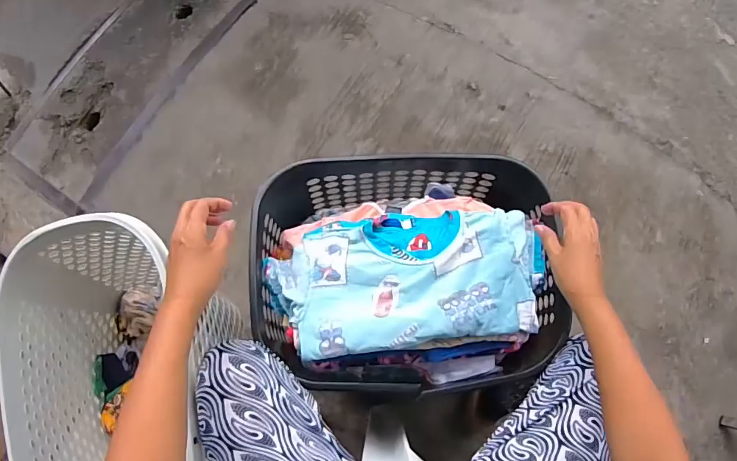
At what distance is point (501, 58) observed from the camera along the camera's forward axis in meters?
1.205

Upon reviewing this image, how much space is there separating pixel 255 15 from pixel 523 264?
3.629 feet

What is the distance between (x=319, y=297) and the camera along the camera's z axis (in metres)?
0.567

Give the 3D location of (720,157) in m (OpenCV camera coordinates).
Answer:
(1.140, -0.281, 1.135)

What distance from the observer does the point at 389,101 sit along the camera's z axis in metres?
1.140

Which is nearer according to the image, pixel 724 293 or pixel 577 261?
pixel 577 261

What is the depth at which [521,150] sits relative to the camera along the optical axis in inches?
43.21

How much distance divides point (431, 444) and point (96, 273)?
2.455 ft

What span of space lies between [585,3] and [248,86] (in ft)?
3.759

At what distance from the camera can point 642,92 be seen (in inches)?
47.15

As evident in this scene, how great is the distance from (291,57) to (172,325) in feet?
3.252

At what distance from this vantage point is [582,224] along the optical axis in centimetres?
46.6

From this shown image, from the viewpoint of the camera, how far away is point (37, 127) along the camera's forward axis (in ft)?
3.637

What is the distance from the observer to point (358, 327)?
0.535m

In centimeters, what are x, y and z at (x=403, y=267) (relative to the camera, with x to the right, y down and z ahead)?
(4.5, 4.7, 56.8)

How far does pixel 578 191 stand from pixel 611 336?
0.783m

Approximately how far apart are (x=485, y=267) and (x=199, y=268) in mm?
348

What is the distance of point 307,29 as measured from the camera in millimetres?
1223

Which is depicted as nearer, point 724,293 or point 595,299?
point 595,299

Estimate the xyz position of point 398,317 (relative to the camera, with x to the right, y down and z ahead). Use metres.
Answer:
(0.036, 0.104, 0.537)
